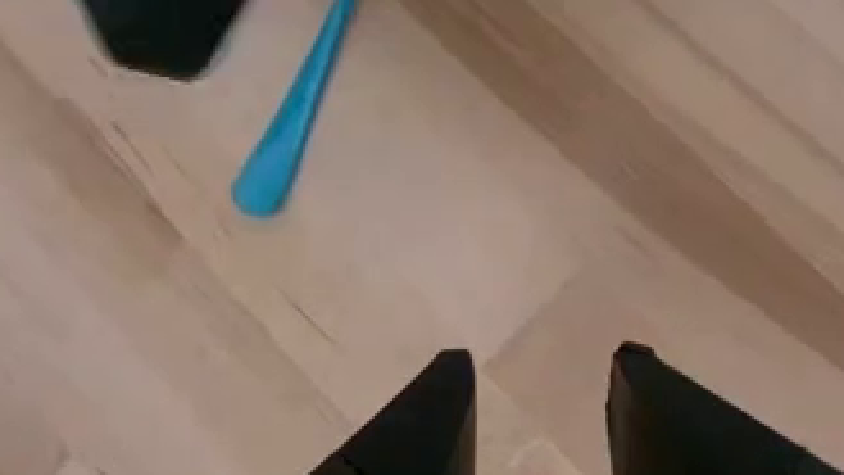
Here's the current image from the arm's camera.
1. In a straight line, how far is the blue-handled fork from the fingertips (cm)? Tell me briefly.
Something like 18.9cm.
